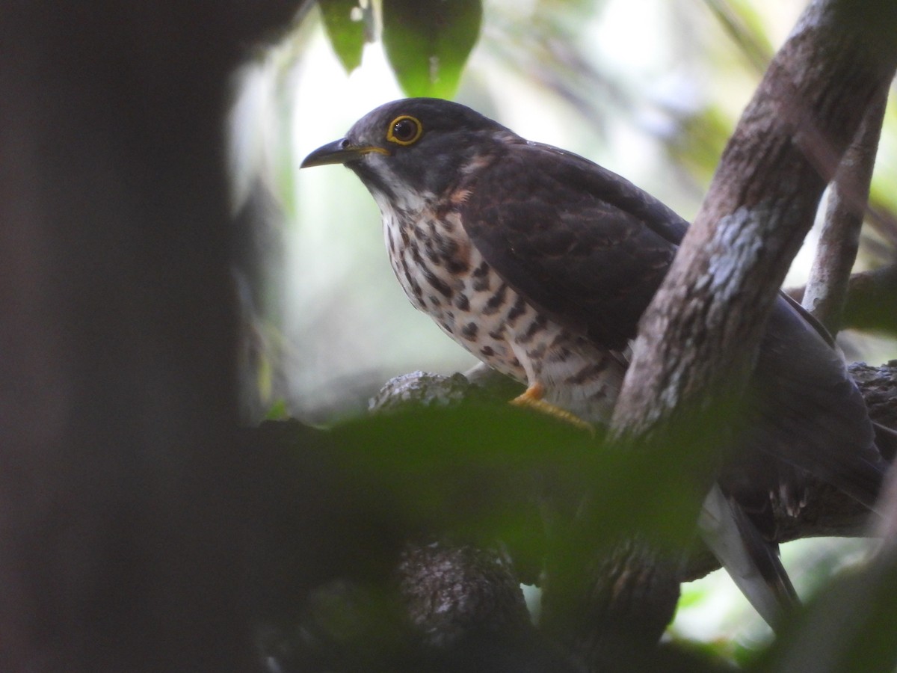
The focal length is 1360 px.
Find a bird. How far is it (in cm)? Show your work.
Pixel: (587, 300)
Edge pixels: (359, 120), (870, 506)
Span in the image = sqrt((870 - 359)^2 + (506 - 120)^2) = 640 px
Real span: about 18.0 cm
Depth = focal length * real span / span in the image = 1360 * 18.0 / 640 = 38.2 cm
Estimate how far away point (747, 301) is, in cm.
27.1
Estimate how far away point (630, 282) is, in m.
0.372
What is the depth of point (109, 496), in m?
0.198
